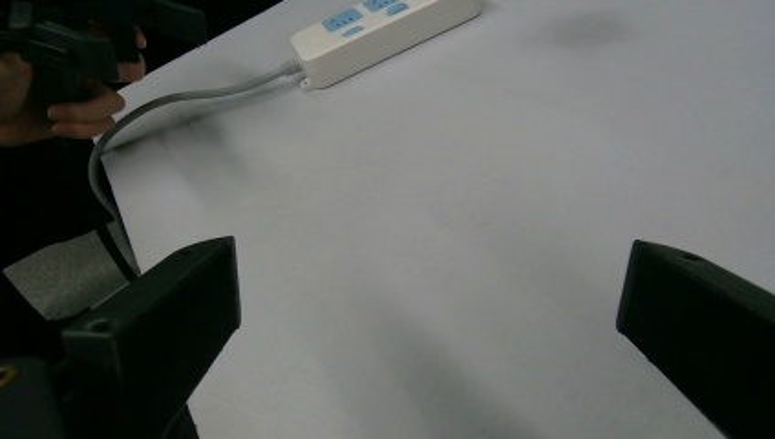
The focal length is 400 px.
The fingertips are 7 cm off the table.
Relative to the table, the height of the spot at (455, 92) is 0 cm.
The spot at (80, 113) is 6 cm above the table.
